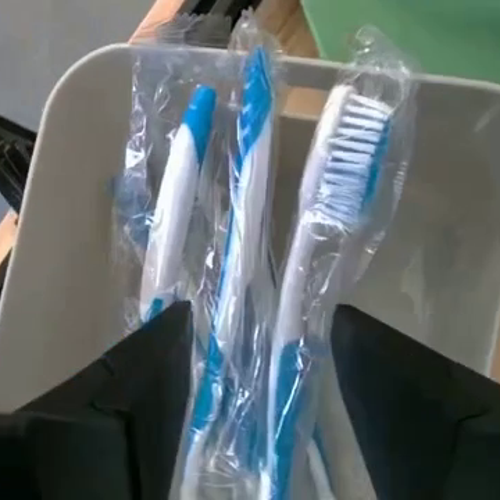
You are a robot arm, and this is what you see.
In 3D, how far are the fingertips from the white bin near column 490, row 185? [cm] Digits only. 7.6
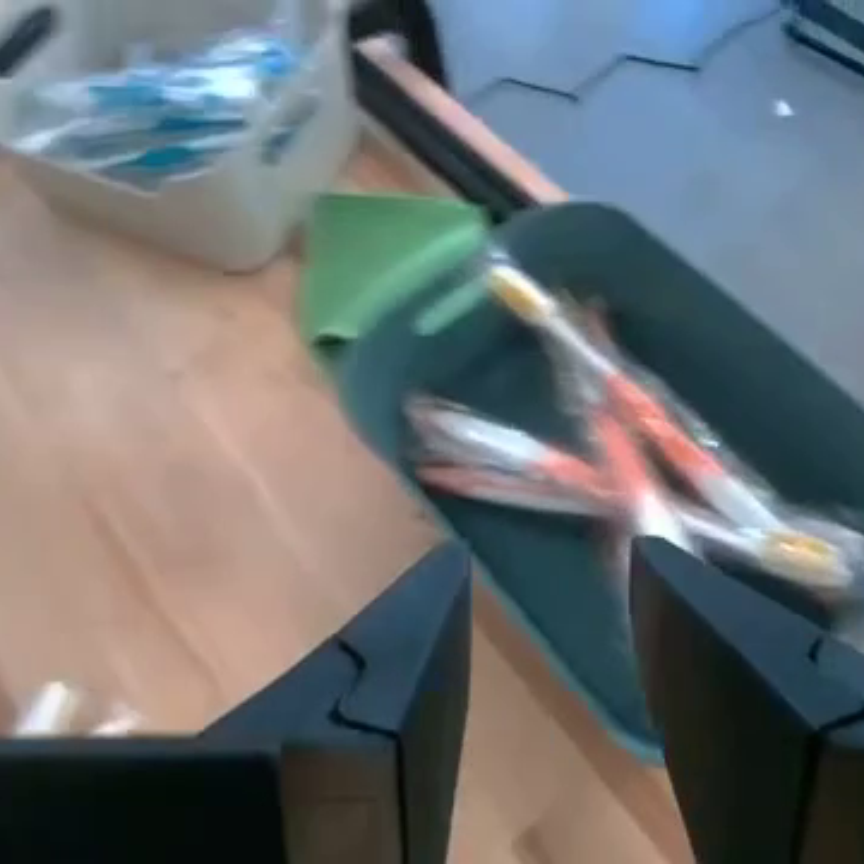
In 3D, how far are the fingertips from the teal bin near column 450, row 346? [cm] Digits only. 24.0
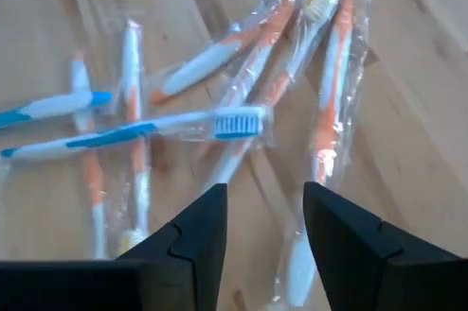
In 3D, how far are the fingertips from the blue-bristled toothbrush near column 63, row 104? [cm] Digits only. 17.0
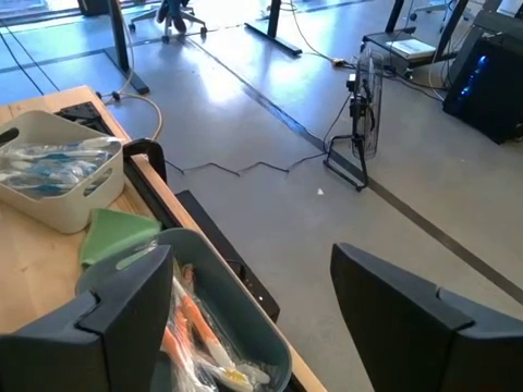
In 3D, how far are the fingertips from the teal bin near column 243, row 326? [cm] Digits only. 27.9
